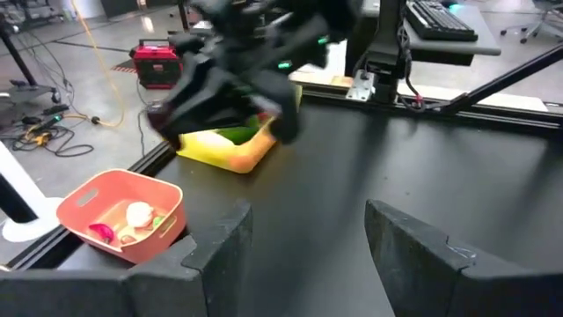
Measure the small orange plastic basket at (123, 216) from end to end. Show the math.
Physical size ≈ 16.2 cm
Opposite edges: (74, 191), (178, 234)
Apparent size = √((178 - 74)² + (234 - 191)²) = 113 px
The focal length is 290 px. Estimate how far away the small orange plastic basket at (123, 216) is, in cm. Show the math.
Distance = focal length · physical size / apparent size = 290 · 16.2 / 113 = 41.6 cm
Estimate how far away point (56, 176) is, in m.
1.832
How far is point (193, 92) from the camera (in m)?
0.271
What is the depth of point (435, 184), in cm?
46.3
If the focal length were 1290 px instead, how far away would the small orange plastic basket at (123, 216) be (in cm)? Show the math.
Distance = focal length · physical size / apparent size = 1290 · 16.2 / 113 = 184.9 cm
